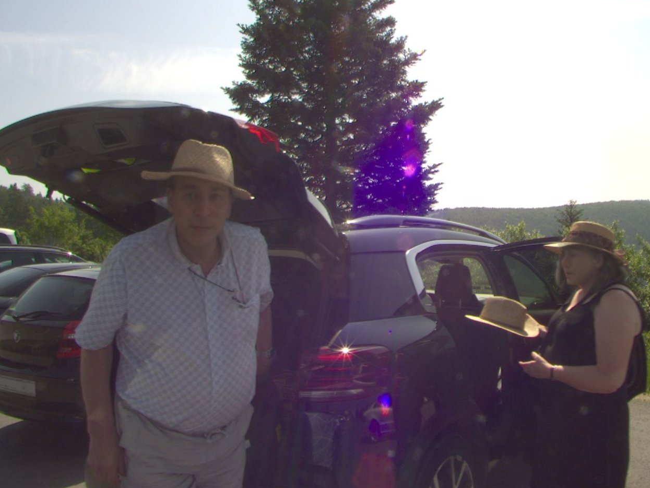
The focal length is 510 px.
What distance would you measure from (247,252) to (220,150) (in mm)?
303

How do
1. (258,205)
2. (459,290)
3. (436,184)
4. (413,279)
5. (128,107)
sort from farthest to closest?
1. (436,184)
2. (459,290)
3. (413,279)
4. (258,205)
5. (128,107)

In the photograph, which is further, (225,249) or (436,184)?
(436,184)

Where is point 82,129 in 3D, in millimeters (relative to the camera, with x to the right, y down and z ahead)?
(-736, -336, 1699)

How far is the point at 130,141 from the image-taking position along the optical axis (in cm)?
176

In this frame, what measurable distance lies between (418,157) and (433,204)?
6.34 feet

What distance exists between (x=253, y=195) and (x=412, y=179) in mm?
11357

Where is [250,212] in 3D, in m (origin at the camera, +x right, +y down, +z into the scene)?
(-0.24, -0.10, 1.75)

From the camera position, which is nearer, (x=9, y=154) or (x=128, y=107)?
(x=128, y=107)

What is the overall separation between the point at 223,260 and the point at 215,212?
280 millimetres

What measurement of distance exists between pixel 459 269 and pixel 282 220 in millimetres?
1766

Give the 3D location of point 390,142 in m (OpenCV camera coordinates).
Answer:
(1.65, -2.42, 12.71)

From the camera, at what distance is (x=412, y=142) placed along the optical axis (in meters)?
12.9

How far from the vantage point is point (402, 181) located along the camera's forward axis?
40.9 ft

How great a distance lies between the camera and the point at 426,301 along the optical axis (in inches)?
88.3

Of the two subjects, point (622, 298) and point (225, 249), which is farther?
point (622, 298)

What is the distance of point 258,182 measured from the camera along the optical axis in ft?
5.85

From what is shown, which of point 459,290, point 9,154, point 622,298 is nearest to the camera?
point 622,298

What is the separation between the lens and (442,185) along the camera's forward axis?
13410 millimetres

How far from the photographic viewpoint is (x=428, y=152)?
498 inches

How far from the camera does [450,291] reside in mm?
3292

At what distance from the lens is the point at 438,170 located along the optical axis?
519 inches

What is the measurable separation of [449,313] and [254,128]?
202cm
